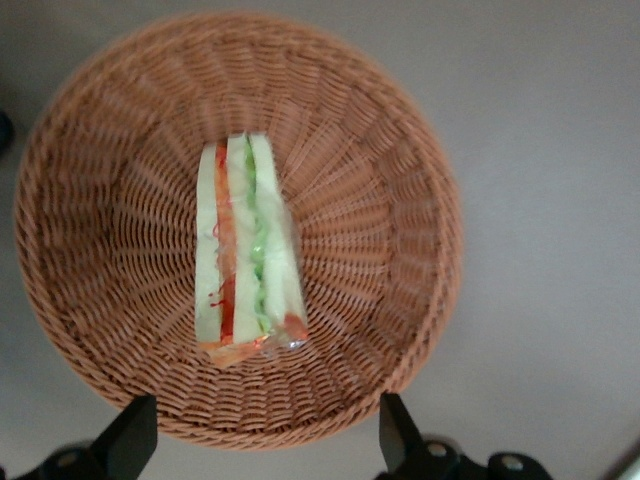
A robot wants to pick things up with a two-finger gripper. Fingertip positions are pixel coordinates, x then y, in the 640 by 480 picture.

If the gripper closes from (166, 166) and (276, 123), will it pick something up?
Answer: No

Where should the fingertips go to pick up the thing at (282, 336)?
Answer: [[185, 302], [306, 272]]

